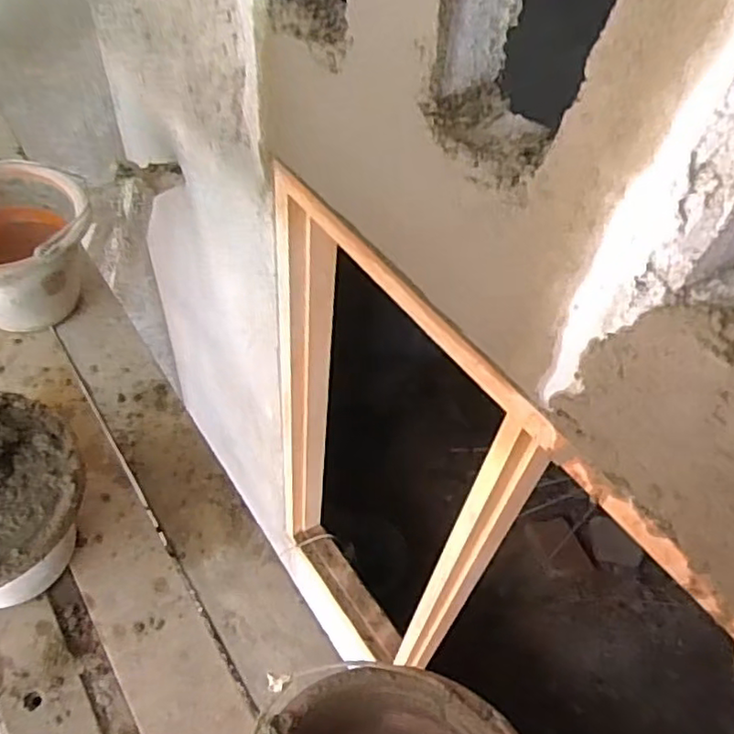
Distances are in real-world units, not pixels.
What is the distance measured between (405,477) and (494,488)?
1515mm

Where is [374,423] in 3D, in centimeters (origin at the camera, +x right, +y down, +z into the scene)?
(1.8, 22.0, 236.4)

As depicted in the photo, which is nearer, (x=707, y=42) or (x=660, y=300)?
(x=707, y=42)

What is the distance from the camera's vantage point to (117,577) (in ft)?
2.384

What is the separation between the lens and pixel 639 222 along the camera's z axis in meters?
0.568

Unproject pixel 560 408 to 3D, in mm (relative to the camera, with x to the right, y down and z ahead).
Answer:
(206, 51, 720)

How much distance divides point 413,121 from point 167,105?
85.3 cm

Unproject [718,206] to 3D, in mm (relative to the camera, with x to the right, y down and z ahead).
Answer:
(255, -111, 529)

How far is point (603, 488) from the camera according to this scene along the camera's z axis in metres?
0.715

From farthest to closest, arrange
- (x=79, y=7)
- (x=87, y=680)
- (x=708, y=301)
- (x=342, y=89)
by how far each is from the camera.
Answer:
(x=79, y=7)
(x=342, y=89)
(x=87, y=680)
(x=708, y=301)

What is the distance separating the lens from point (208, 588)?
2.400 feet

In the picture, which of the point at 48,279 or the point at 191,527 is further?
the point at 48,279

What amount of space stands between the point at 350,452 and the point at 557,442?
159.3 centimetres

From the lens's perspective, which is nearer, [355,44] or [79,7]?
[355,44]

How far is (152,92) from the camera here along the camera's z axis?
1456 mm

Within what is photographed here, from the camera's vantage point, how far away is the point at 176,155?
1.503m

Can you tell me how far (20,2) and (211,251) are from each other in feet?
2.308

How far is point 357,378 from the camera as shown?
2332 mm

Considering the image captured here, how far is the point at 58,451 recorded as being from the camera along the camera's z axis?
25.81 inches

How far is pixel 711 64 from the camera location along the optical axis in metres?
0.487

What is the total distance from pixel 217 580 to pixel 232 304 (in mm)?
1006

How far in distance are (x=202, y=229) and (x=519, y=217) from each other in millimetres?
1033

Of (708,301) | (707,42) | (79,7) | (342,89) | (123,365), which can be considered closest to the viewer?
(707,42)
